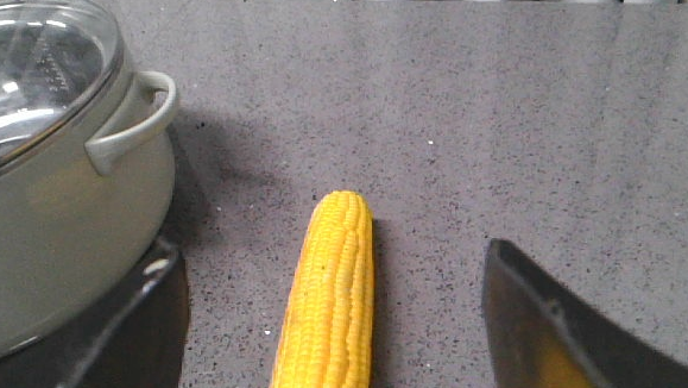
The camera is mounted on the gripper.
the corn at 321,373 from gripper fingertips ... 18.4 centimetres
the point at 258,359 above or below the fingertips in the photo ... below
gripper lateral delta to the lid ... left: 25.0 centimetres
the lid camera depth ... 45.9 centimetres
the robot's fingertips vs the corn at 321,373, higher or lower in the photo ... higher
